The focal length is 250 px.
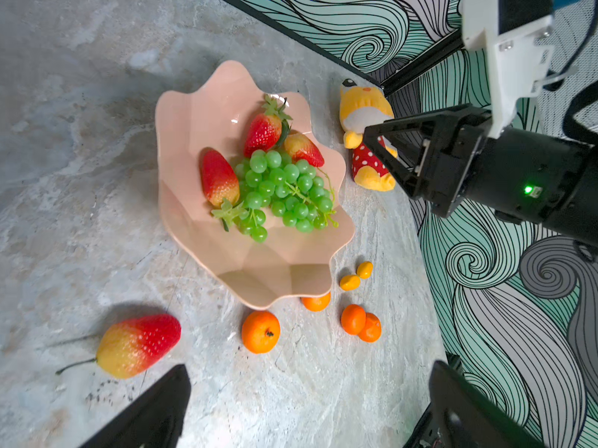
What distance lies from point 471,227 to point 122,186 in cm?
70.8

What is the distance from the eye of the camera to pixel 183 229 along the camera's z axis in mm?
219

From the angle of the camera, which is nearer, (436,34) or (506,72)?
(506,72)

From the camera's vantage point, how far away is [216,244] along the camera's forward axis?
0.26 m

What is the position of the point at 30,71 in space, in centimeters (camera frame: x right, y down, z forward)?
(-21.8, -11.6, 21.8)

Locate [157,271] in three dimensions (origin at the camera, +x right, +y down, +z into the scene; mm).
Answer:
(-134, 43, 245)

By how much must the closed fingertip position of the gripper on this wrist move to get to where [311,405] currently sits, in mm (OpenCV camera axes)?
(13, 168, 230)

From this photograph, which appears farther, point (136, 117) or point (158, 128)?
point (136, 117)

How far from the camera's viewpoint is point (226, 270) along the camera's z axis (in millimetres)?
245

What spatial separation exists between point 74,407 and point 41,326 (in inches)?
2.42

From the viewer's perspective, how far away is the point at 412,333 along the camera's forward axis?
0.53 meters

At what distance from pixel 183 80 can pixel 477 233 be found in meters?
0.68

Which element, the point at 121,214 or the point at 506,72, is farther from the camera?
the point at 121,214

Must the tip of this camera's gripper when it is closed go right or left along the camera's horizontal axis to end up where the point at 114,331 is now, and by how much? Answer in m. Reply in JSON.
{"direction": "left", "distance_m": 0.144}

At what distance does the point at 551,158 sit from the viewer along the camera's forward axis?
0.16 meters

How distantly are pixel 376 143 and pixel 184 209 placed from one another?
192mm

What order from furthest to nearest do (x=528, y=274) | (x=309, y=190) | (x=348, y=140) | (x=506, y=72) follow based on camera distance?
(x=528, y=274)
(x=348, y=140)
(x=309, y=190)
(x=506, y=72)

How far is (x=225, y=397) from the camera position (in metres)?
0.26

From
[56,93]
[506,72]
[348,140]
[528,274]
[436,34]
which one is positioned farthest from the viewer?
[436,34]

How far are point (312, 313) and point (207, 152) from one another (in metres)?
0.24

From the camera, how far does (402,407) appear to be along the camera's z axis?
44.7 centimetres

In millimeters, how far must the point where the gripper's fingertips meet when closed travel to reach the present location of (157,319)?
181

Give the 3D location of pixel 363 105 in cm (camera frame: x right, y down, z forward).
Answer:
(11.6, -19.6, 44.8)

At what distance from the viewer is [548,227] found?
0.17 metres

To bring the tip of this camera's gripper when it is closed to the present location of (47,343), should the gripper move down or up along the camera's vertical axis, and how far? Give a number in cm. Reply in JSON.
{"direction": "down", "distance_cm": 2.8}

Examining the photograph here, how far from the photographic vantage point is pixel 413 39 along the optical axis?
1.945 feet

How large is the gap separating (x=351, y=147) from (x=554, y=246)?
48.4cm
